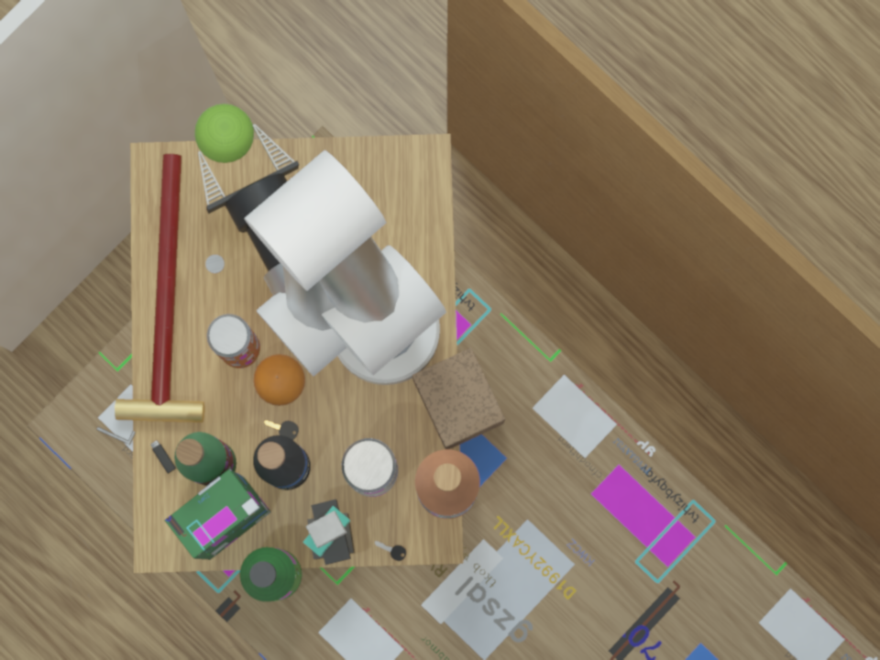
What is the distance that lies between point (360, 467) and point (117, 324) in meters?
1.16

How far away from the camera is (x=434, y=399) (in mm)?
2378

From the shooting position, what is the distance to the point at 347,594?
7.960ft

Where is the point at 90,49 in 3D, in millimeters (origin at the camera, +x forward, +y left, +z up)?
(2544, 460, 368)

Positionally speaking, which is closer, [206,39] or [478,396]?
[478,396]

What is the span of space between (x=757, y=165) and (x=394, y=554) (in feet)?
4.22

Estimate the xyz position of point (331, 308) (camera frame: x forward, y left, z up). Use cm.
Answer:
(222.6, 12.5, 2.5)

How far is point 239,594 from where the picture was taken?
2427 millimetres

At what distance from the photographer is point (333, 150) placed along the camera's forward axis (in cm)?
249.6

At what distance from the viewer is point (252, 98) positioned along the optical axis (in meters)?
3.42

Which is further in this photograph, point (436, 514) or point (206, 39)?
point (206, 39)

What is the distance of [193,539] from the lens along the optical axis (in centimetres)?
226.7

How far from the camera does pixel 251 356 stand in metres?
2.40

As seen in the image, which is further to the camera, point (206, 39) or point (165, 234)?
point (206, 39)

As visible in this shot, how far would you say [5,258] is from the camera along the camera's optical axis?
115.42 inches

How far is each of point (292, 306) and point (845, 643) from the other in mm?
815

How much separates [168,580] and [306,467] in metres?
1.02
